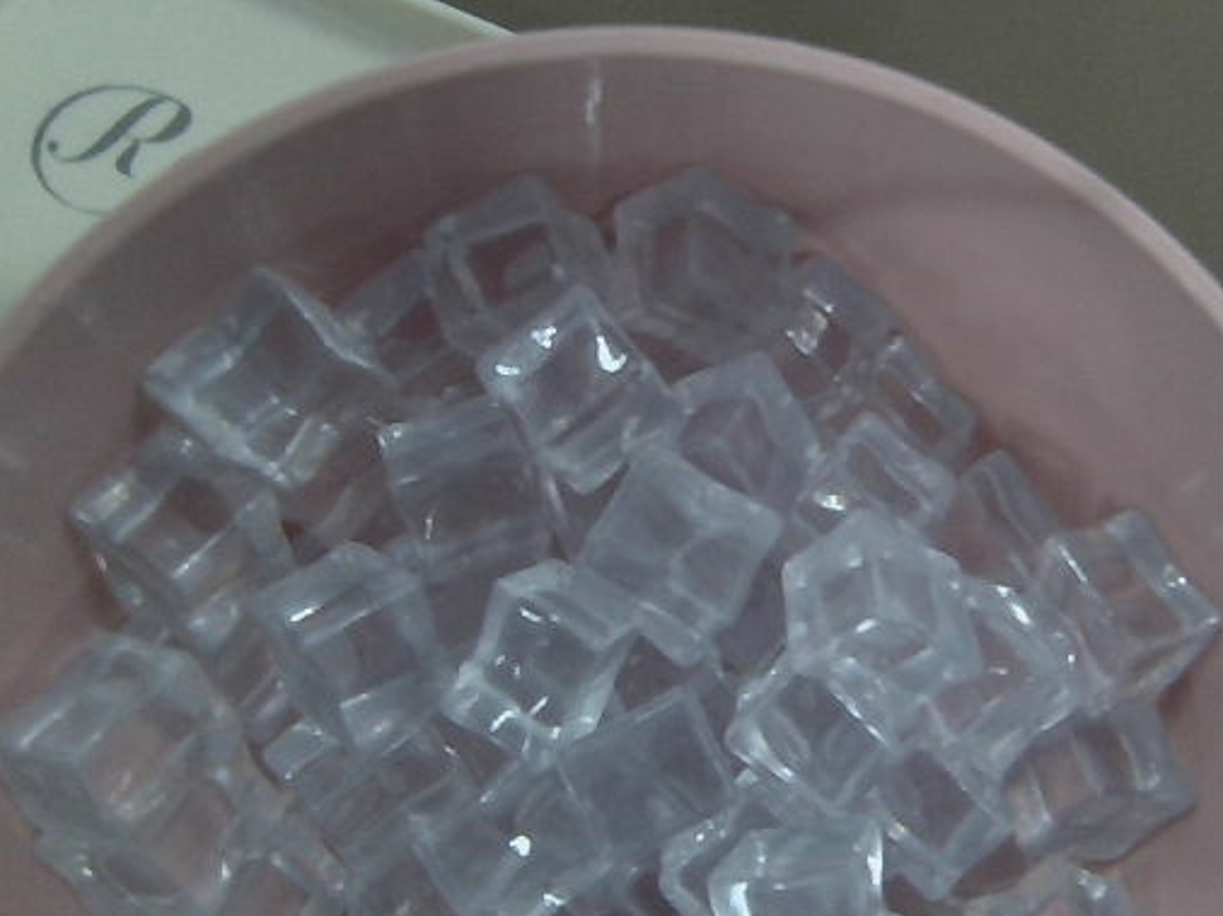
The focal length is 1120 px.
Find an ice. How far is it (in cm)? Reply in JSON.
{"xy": [583, 392], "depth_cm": 17.4}
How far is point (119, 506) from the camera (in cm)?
16.4
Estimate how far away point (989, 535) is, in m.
0.198
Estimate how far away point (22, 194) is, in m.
0.222
